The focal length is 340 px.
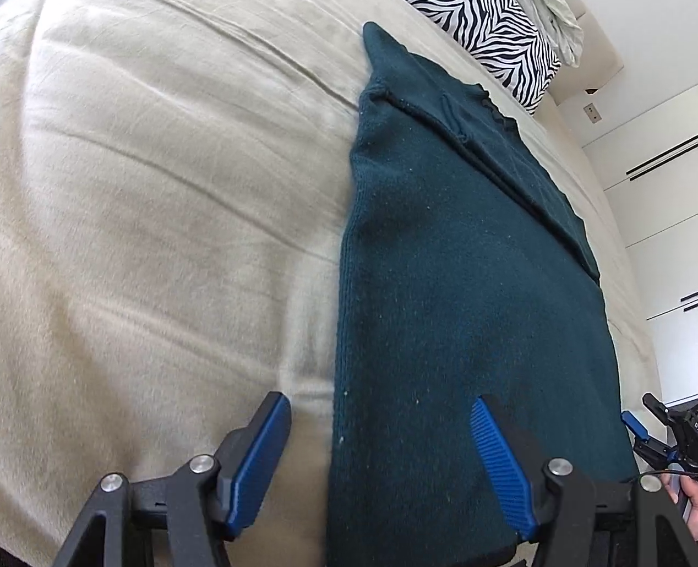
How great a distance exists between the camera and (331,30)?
0.26 metres

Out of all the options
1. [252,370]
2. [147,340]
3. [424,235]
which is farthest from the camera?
[424,235]

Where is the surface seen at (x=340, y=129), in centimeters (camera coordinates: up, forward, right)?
(9.9, 20.2, -0.7)

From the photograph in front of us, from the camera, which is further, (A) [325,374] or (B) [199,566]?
(A) [325,374]

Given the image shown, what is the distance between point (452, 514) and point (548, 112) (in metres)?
1.50

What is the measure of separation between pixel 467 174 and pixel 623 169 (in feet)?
7.84

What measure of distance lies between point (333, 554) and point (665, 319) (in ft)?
6.84

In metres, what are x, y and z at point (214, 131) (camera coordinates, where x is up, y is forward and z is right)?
(0.073, 0.142, -0.065)

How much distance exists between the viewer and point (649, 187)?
1.49 meters

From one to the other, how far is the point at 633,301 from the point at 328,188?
3.216ft

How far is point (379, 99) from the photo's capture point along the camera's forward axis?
0.24 meters

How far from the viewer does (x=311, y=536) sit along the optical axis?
0.327 feet

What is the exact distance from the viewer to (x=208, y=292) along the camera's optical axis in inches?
4.65

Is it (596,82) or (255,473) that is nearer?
(255,473)

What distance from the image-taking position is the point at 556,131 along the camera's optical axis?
0.98m

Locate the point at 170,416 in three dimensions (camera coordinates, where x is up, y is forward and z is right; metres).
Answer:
(-0.041, 0.092, -0.059)

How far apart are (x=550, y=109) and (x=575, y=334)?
1.44m

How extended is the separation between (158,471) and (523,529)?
103mm

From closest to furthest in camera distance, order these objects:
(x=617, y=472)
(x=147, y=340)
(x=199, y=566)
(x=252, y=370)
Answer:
(x=199, y=566)
(x=147, y=340)
(x=252, y=370)
(x=617, y=472)

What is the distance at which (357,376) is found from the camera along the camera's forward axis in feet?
0.45

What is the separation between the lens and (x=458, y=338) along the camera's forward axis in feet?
0.60

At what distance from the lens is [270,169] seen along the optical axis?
6.11 inches

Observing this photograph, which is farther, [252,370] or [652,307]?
[652,307]
